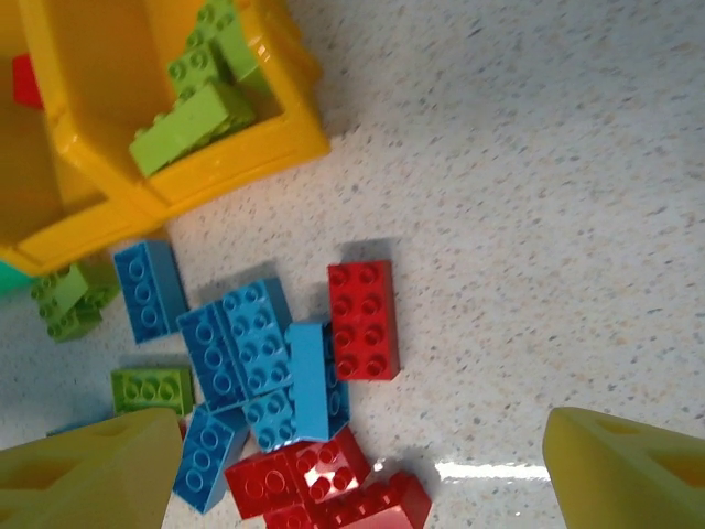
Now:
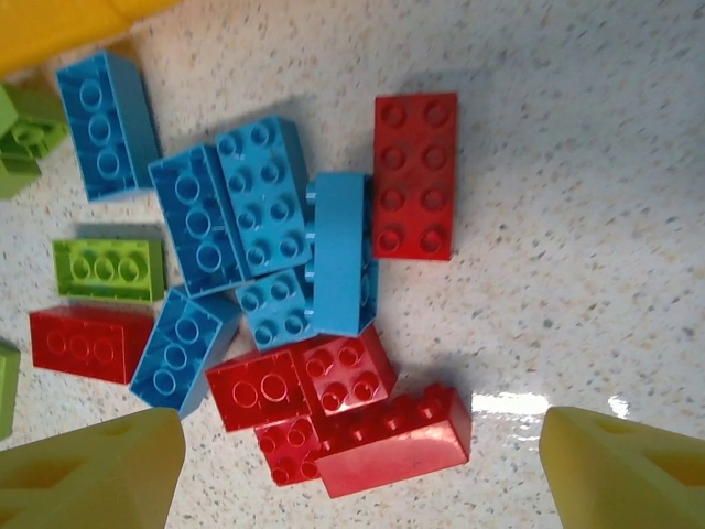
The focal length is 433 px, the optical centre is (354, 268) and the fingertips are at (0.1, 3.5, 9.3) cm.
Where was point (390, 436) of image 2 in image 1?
[360, 519]
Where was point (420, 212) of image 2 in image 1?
[364, 345]
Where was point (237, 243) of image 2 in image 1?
[241, 372]
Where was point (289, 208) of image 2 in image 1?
[275, 345]
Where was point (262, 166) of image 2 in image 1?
[254, 317]
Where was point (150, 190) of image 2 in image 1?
[179, 333]
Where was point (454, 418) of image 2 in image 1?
[407, 502]
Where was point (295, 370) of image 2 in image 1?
[289, 468]
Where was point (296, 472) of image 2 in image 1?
out of view
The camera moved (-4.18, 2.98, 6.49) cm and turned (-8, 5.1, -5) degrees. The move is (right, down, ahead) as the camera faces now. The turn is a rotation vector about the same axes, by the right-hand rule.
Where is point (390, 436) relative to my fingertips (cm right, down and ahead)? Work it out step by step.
In image 1: (360, 519)
Lens distortion: small
With the camera's turn undone = (360, 519) rotated by (8, -5.1, 5) degrees = (304, 443)
Shift in x = 304 − 390 = -86 px
Pixels from centre = 304 − 354 = -50 px
Depth = (focal length × move right − pixels from centre × move ahead) / shift = (433 × (-4.18) − (-50) × 6.49) / (-86) = (-1809.94 − (-324.5)) / (-86) = -1485.44 / (-86) = 17.3 cm
Right of the camera = (x − centre x) × depth / focal length = (390 − 354) × 17.3 / 433 = 1.4 cm
Down from the camera = (y − centre y) × depth / focal length = (436 − 268) × 17.3 / 433 = 6.7 cm
Offset = (right, down, depth) − fingertips = (1.4, 6.7, 17.3) − (0.1, 3.5, 9.3) = (1.3, 3.2, 8.0) cm
Would the fingertips close on that exact spot? no
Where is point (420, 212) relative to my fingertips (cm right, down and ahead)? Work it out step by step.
In image 1: (364, 345)
Lens distortion: small
With the camera's turn undone = (364, 345) rotated by (8, -5.1, 5) degrees = (321, 283)
Shift in x = 321 − 420 = -99 px
Pixels from centre = 321 − 354 = -33 px
Depth = (focal length × move right − pixels from centre × move ahead) / shift = (433 × (-4.18) − (-33) × 6.49) / (-99) = (-1809.94 − (-214.17)) / (-99) = -1595.77 / (-99) = 16.1 cm
Right of the camera = (x − centre x) × depth / focal length = (420 − 354) × 16.1 / 433 = 2.5 cm
Down from the camera = (y − centre y) × depth / focal length = (212 − 268) × 16.1 / 433 = -2.1 cm
Offset = (right, down, depth) − fingertips = (2.5, -2.1, 16.1) − (0.1, 3.5, 9.3) = (2.4, -5.6, 6.8) cm
Would the fingertips close on that exact spot? no
